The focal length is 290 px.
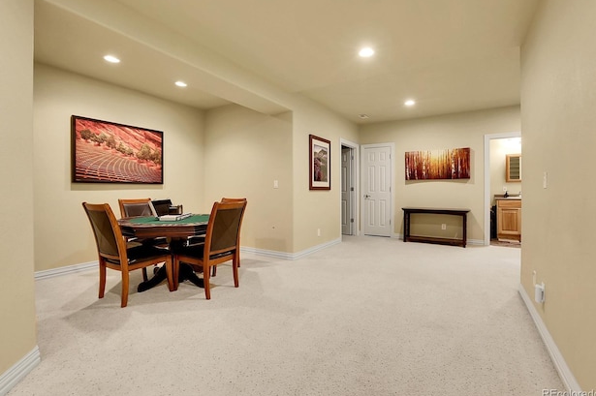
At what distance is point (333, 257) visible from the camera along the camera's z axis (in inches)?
171

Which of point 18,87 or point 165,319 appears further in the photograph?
point 165,319

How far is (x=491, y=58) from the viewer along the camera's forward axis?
3151 mm

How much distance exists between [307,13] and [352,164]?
168 inches

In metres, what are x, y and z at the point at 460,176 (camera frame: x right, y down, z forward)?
(3.01, -0.40, 5.33)

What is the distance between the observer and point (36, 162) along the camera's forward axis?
10.3 ft

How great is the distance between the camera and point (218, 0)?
214cm

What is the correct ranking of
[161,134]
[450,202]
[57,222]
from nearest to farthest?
[57,222] → [161,134] → [450,202]

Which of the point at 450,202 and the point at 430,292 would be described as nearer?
the point at 430,292

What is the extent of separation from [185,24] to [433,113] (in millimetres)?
4664

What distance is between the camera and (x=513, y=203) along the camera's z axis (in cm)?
558

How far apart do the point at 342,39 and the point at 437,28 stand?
2.68 feet

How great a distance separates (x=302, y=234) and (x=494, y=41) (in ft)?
10.5

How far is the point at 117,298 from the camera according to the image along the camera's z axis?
2.62 metres

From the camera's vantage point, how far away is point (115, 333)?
200cm

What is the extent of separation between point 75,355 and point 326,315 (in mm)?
1684

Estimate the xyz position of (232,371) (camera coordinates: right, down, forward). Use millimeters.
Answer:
(-369, 971, 1605)

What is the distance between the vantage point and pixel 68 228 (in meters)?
3.43

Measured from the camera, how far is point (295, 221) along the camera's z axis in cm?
423

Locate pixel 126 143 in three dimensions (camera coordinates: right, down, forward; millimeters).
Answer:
(-2393, -757, 3953)

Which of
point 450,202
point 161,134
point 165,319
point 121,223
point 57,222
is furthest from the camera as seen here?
point 450,202

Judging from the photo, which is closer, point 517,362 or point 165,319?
point 517,362

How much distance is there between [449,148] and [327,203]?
2.61m
